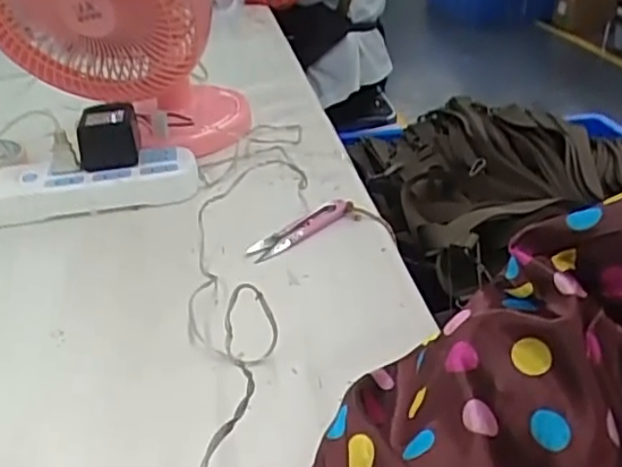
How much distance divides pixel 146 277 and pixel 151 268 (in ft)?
0.05

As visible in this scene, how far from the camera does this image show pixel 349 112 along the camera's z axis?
1.47m

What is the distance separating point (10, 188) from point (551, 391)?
48.7 centimetres

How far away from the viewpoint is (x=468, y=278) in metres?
0.72

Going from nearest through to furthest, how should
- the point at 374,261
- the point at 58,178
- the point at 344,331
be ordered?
the point at 344,331 → the point at 374,261 → the point at 58,178

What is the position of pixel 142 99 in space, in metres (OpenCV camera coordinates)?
(-0.176, -0.140, 0.697)

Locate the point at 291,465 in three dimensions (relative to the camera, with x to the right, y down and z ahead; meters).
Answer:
(-0.010, 0.118, 0.344)

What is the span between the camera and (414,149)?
1131mm

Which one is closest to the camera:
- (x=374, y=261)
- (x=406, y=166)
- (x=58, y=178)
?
(x=374, y=261)

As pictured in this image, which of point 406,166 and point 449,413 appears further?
point 406,166

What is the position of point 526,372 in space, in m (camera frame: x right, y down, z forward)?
(0.097, 0.062, 0.306)

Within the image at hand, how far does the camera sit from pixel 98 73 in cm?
68.8

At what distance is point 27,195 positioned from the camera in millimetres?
585

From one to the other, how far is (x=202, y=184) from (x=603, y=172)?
730 millimetres

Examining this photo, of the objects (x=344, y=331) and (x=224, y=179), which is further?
(x=224, y=179)

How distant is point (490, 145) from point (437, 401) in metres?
0.81

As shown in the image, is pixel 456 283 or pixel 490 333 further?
pixel 456 283

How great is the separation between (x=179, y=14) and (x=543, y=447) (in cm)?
49.2

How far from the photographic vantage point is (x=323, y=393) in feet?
1.29

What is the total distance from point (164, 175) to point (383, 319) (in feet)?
0.86

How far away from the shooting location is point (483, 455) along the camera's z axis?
0.895ft

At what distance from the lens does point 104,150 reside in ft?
2.05

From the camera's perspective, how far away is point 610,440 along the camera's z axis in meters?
0.29
